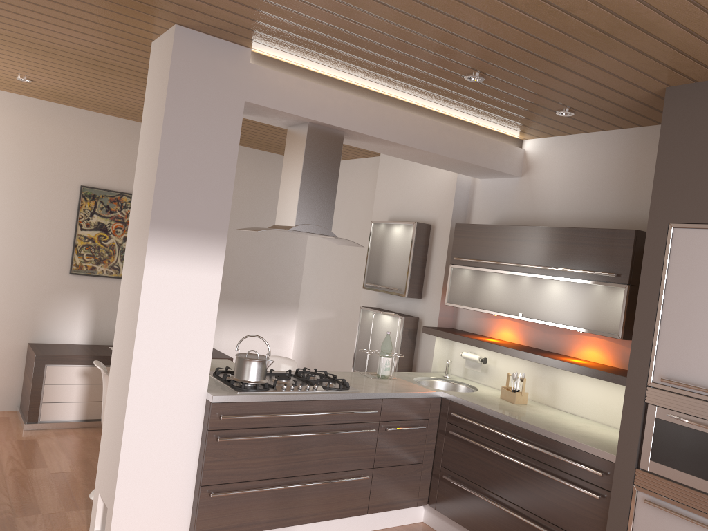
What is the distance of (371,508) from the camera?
3768 mm

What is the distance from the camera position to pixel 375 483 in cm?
377

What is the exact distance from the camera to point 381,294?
536cm

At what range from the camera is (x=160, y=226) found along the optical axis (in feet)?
9.80

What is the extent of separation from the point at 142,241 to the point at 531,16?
6.67 feet

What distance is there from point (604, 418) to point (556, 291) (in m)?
0.81

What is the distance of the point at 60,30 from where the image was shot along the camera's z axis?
3.29 meters

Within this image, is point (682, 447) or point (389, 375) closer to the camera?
point (682, 447)

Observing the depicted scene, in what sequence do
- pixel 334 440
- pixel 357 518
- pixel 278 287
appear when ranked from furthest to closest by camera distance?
1. pixel 278 287
2. pixel 357 518
3. pixel 334 440

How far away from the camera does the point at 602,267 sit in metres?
3.43

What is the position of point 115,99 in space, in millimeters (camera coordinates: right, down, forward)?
(-1880, -1312, 4839)

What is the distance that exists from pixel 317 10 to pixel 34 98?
12.2ft

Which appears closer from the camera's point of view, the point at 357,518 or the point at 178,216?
the point at 178,216

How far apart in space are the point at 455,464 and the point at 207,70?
2.74 m

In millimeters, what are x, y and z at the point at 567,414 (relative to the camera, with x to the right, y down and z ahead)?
(1330, 929, 3822)

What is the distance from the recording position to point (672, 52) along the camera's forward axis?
99.1 inches

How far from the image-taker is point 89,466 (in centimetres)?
433

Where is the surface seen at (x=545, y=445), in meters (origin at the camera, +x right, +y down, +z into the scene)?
(1.04, 0.98, 3.33)

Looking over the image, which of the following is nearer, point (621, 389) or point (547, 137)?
point (621, 389)

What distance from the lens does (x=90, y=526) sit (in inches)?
130

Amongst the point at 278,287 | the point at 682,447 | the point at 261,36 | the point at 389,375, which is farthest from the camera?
the point at 278,287

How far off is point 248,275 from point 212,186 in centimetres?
340

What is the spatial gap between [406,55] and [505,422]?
83.5 inches
